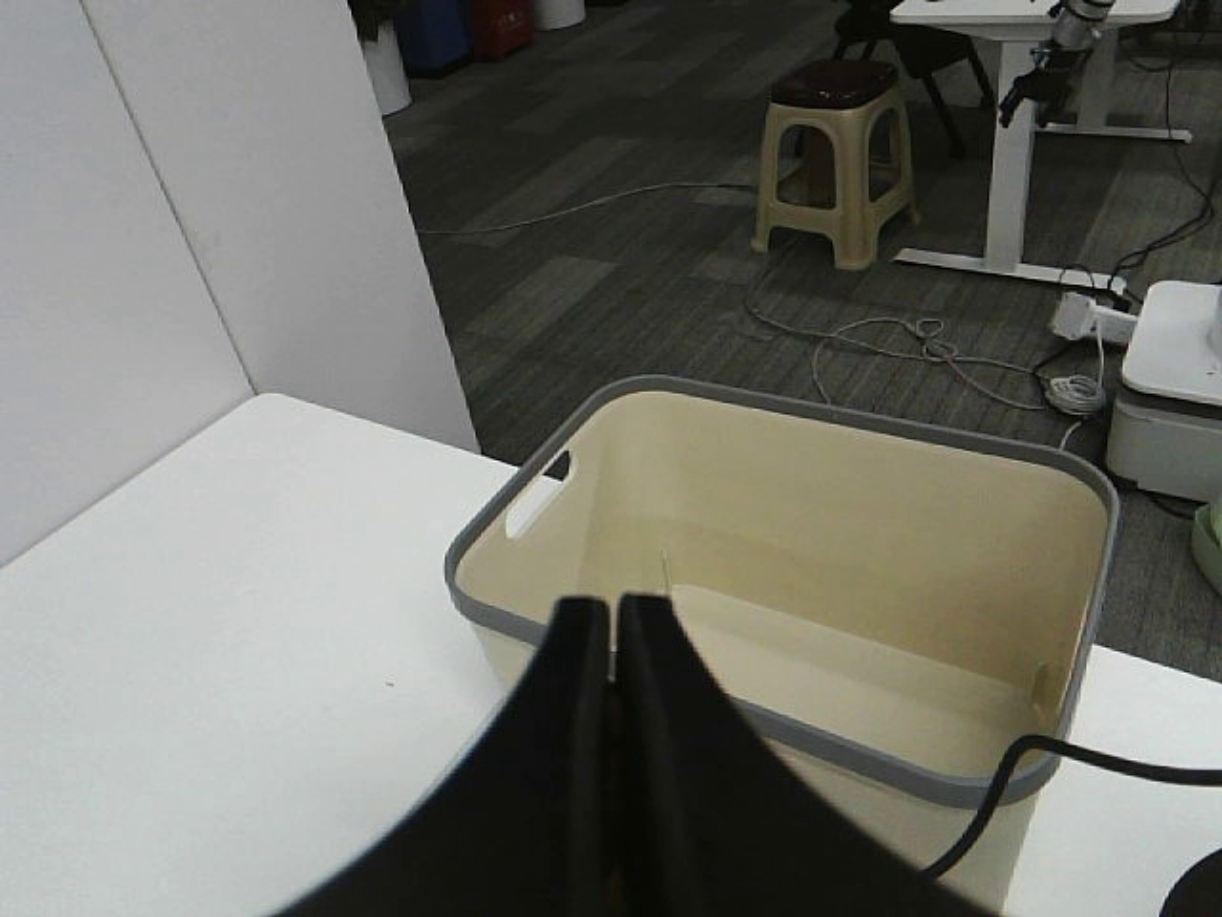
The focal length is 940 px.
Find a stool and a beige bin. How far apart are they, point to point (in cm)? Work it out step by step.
Stool: at (833, 155), depth: about 277.2 cm
Beige bin: at (860, 516), depth: about 68.5 cm
Gap across the image: about 96.4 cm
Depth gap = 277.2 - 68.5 = 208.7 cm
Distance = sqrt(gap across the image^2 + depth gap^2) = sqrt(96.4^2 + 208.7^2) = 229.9 cm
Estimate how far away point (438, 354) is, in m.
1.598
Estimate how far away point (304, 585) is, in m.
0.910
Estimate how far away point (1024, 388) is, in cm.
216.8
